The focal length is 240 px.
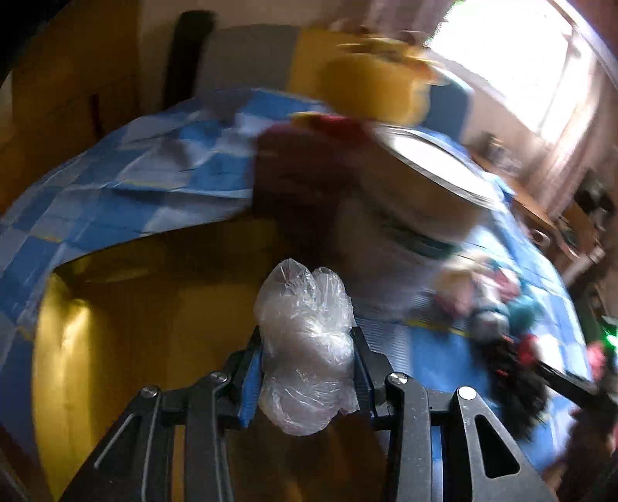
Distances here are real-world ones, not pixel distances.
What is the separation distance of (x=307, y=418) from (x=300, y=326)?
1.61 inches

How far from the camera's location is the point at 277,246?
242mm

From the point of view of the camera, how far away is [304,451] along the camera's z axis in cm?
14.7

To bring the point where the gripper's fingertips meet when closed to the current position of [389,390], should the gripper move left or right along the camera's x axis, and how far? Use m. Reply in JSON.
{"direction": "right", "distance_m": 0.030}

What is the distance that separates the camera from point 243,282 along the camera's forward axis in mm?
232

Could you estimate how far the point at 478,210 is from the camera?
0.121 m

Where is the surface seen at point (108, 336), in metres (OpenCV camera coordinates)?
(-0.196, 0.067, 0.167)

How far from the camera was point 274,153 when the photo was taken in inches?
8.05

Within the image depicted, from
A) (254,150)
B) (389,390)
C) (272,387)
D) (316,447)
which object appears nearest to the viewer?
(389,390)

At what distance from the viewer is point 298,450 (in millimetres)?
147

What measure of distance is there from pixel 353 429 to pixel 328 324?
105 millimetres

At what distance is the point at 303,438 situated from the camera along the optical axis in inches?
6.07

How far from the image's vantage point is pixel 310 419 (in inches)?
3.38

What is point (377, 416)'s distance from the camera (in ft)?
0.202

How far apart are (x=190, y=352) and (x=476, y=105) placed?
5.046ft

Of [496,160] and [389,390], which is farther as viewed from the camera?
[496,160]

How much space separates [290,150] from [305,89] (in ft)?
2.328

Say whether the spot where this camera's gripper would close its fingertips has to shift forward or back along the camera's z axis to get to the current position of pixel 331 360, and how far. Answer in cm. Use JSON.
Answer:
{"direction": "back", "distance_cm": 3.8}

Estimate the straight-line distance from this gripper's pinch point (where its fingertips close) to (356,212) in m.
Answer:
0.098

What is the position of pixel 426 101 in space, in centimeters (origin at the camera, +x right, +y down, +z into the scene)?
(46.3, -64.5, 65.5)

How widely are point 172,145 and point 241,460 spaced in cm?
52.9

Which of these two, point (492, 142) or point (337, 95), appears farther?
point (492, 142)

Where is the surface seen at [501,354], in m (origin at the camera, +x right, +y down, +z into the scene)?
(0.251, 0.110, 0.212)

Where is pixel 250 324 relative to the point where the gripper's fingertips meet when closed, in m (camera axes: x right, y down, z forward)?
(-0.051, 0.016, 0.077)

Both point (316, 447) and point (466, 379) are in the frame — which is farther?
point (466, 379)

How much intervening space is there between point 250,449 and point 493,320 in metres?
0.294

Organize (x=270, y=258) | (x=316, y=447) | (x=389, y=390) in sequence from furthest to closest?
1. (x=270, y=258)
2. (x=316, y=447)
3. (x=389, y=390)
